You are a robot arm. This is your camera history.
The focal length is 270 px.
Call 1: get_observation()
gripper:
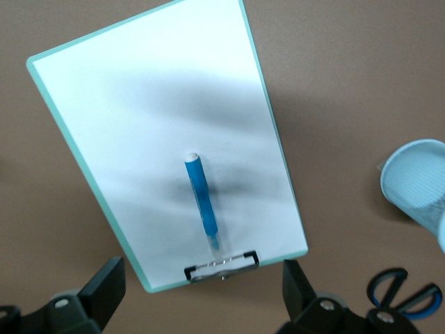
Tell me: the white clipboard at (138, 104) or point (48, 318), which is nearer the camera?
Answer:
Point (48, 318).
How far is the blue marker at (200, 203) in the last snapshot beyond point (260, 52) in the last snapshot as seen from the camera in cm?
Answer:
4.0 centimeters.
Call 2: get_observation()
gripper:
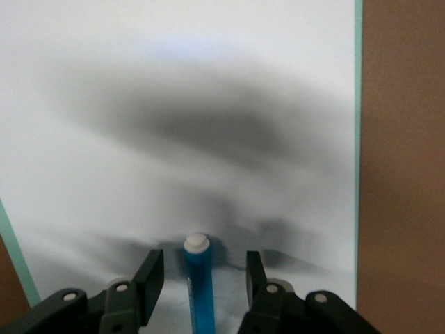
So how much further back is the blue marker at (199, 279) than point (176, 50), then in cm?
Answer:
2.3 centimeters.
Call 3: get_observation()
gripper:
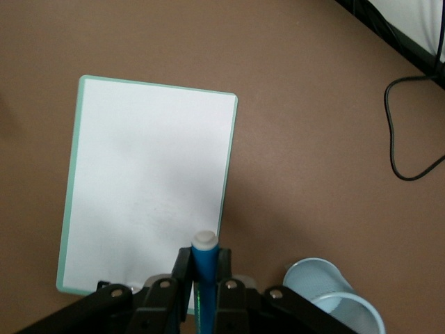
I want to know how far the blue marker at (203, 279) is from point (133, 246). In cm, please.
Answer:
25.6 centimeters.
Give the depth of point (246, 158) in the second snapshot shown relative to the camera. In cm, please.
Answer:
15.0 centimeters.
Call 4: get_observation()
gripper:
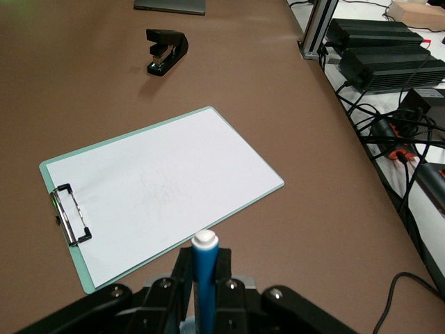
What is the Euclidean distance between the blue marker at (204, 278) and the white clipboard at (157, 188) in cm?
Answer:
26.6 centimeters.
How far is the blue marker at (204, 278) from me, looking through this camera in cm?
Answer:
14.6 centimeters.
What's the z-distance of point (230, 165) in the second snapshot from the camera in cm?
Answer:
15.1 centimeters.
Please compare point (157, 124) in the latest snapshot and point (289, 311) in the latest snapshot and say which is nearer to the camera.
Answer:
Point (289, 311) in the latest snapshot.
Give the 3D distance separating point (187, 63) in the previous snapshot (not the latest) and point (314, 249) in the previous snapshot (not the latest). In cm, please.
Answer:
30.4 centimeters.
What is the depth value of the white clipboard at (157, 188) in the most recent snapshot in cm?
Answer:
39.5 centimeters.
